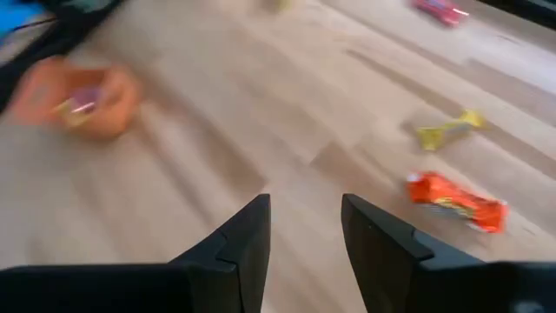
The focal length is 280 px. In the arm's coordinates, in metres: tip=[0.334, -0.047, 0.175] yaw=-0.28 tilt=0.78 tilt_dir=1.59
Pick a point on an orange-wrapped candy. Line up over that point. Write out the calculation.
Orange-wrapped candy: at (433, 190)
Spot straight below the gripper: (349, 244)
Offset right in the picture ≈ 0.078 m
Offset up in the picture ≈ 0.042 m
Picture right, in the arm's axes = (cos(yaw), sin(yaw)) = (cos(-0.28), sin(-0.28)) = (0.961, -0.276)
Picture up, in the arm's axes = (-sin(yaw), cos(yaw)) = (0.276, 0.961)
Move = offset right × picture right + offset up × picture up = 0.078 × (0.961, -0.276) + 0.042 × (0.276, 0.961) = (0.087, 0.019) m
New position = tip + move = (0.334, -0.047) + (0.087, 0.019) = (0.421, -0.028) m
Length of the move = √(0.087² + 0.019²) = 0.089 m
Lined up before the move (within 0.02 m)? 0.089 ≥ 0.02, so no
